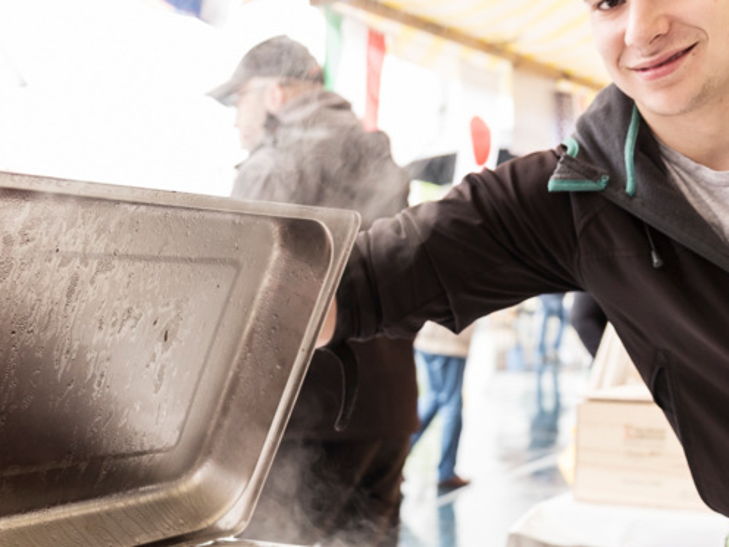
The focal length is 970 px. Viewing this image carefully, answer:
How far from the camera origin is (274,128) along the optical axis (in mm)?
3531

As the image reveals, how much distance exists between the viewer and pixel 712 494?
2057mm

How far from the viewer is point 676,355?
79.3 inches

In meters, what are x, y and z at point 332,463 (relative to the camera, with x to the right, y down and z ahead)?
(-0.11, 0.64, 3.24)

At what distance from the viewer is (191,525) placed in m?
1.76

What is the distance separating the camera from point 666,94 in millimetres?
1890

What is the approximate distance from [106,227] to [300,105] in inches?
82.9

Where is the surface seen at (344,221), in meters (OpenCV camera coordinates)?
(-0.03, -0.09, 1.64)

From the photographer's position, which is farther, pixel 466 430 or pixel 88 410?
pixel 466 430

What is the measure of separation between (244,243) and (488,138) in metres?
5.87

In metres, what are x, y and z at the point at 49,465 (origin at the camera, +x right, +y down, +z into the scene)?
(-0.51, 0.31, 1.56)

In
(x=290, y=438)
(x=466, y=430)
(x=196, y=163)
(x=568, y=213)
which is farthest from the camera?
(x=466, y=430)

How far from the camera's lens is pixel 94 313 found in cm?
147

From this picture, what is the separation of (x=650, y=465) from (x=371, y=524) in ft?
3.31

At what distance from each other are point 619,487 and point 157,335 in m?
2.35

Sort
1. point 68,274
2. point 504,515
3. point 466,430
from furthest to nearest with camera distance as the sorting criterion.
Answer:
point 466,430
point 504,515
point 68,274

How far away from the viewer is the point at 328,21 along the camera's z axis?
624 centimetres

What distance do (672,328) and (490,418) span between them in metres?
10.0

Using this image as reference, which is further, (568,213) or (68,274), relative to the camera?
(568,213)

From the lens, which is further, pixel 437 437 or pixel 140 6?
pixel 437 437

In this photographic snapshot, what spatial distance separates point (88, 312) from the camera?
57.5 inches

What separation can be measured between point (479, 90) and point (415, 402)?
14.5 ft

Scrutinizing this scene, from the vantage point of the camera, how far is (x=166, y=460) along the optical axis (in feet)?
5.86
